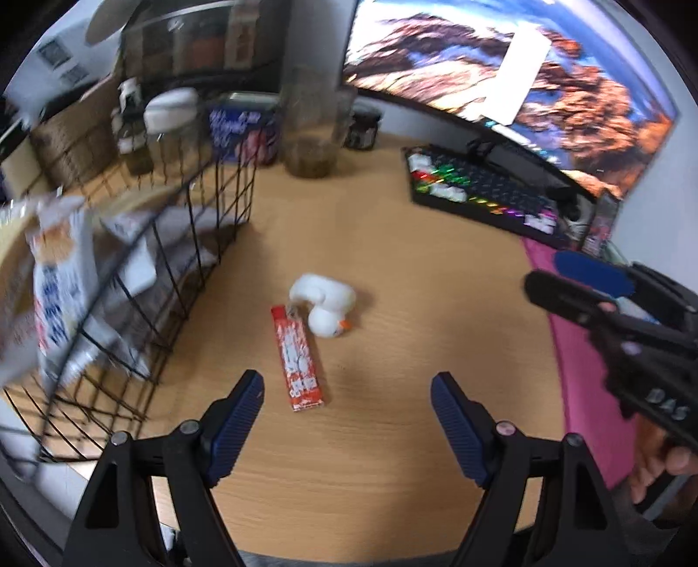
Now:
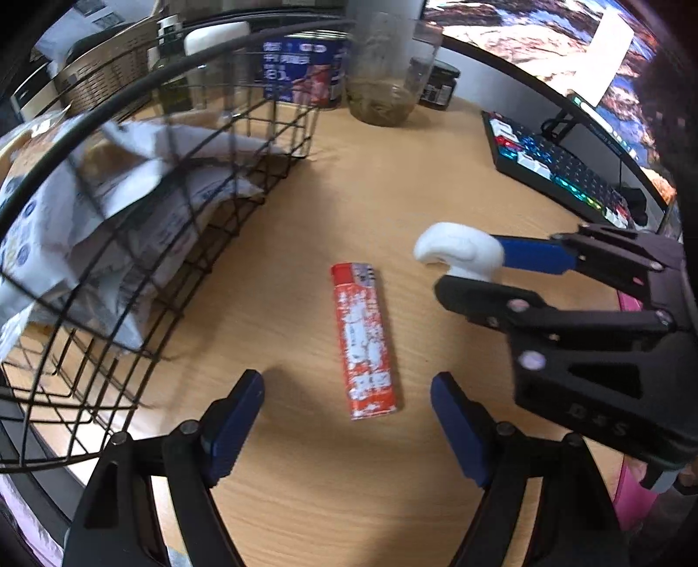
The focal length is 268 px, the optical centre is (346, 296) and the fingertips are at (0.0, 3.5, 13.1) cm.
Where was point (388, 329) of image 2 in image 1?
[313, 348]
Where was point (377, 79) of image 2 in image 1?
[304, 138]
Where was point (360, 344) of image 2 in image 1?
[293, 360]
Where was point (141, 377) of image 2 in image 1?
[146, 398]
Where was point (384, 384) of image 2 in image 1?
[312, 385]
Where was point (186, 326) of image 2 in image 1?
[175, 359]
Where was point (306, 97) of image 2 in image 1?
[246, 159]
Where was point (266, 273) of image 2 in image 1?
[227, 317]
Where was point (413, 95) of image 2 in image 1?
[336, 148]
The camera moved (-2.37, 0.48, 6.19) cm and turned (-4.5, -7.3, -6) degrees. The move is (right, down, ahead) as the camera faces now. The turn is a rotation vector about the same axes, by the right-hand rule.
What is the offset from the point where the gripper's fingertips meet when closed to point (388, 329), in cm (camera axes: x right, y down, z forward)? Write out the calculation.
Same point in image 1: (313, 348)
Lens distortion: small
With the camera's turn undone = (313, 348) rotated by (4.5, 7.3, 6) degrees = (343, 324)
Shift in x = 343 − 388 = -45 px
Pixels from centre = 343 − 346 = -3 px
Depth = (focal length × move right − pixels from centre × move ahead) / shift = (268 × (-2.37) − (-3) × 6.19) / (-45) = (-635.16 − (-18.57)) / (-45) = -616.59 / (-45) = 13.7 cm
Right of the camera = (x − centre x) × depth / focal length = (388 − 346) × 13.7 / 268 = 2.1 cm
Down from the camera = (y − centre y) × depth / focal length = (329 − 296) × 13.7 / 268 = 1.7 cm
From the fingertips = (right, down, depth) − fingertips = (2.1, 1.7, 13.7) − (0.0, 3.5, 13.1) = (2.1, -1.8, 0.6) cm
Would the fingertips close on that exact spot? maybe
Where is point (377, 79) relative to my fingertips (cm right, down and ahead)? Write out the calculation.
Same point in image 1: (304, 138)
Lens distortion: too large to triangulate
Estimated depth ≈ 18.2 cm
Right of the camera ≈ 2.8 cm
Down from the camera ≈ -19.6 cm
From the fingertips = (right, down, depth) − fingertips = (2.8, -19.6, 18.2) − (0.0, 3.5, 13.1) = (2.8, -23.1, 5.1) cm
Would the fingertips close on that exact spot? no
